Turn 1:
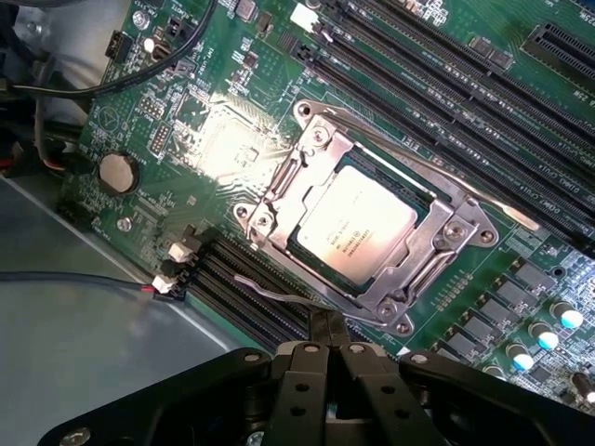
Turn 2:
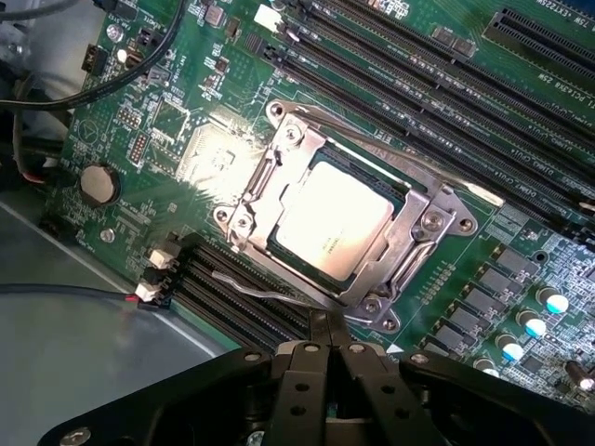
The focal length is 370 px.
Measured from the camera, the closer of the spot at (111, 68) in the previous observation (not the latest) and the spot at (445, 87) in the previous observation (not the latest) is the spot at (445, 87) in the previous observation (not the latest).
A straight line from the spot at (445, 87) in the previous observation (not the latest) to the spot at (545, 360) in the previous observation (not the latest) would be 12.6 cm long.
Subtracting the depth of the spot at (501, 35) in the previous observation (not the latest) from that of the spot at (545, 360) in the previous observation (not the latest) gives 2.4 cm.
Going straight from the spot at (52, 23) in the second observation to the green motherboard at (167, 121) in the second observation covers 9.4 cm.
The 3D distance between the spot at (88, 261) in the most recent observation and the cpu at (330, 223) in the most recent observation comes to 13.7 cm.
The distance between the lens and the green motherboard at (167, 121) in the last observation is 17.6 cm.
